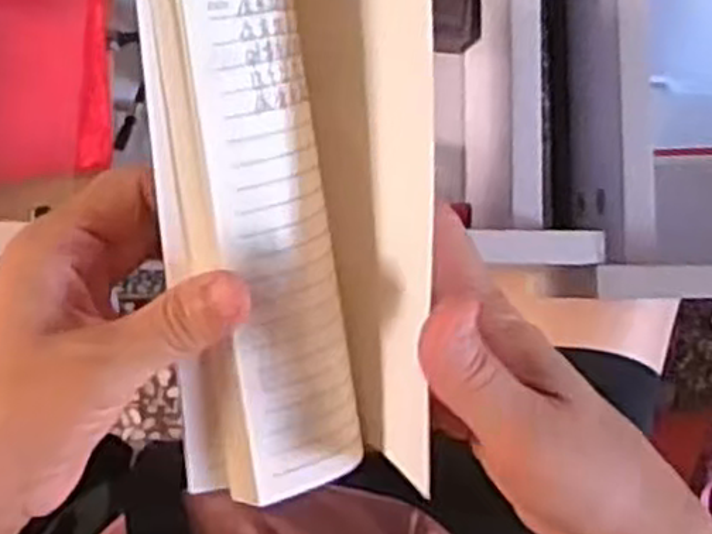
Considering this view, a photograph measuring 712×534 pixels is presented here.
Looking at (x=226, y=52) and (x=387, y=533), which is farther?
(x=387, y=533)

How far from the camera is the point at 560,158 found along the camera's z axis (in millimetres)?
569

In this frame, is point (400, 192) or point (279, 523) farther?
point (279, 523)

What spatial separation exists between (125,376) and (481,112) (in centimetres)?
29.3

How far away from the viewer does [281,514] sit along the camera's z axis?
1.687 feet

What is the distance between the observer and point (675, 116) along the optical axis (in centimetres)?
53.0

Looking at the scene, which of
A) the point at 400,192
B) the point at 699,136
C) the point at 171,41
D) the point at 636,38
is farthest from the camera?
the point at 699,136

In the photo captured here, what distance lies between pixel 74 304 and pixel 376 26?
14.2 cm

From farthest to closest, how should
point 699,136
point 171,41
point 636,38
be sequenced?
point 699,136
point 636,38
point 171,41

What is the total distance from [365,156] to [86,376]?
0.410ft

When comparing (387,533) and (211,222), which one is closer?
(211,222)

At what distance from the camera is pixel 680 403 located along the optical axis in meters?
1.203

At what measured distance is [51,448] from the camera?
31.8cm

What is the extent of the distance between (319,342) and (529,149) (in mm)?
176

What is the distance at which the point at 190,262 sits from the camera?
33.0 centimetres

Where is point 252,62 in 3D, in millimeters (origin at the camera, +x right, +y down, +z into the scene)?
(-34, -68, 320)

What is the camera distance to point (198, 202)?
0.323m

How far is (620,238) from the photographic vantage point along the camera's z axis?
0.478m

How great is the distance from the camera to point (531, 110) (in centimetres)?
47.4

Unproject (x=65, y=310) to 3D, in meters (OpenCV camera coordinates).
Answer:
(-0.099, 0.015, 0.330)

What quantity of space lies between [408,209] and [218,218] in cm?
6.5

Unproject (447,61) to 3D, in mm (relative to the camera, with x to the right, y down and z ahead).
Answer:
(52, -117, 557)

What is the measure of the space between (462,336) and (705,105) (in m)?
0.288
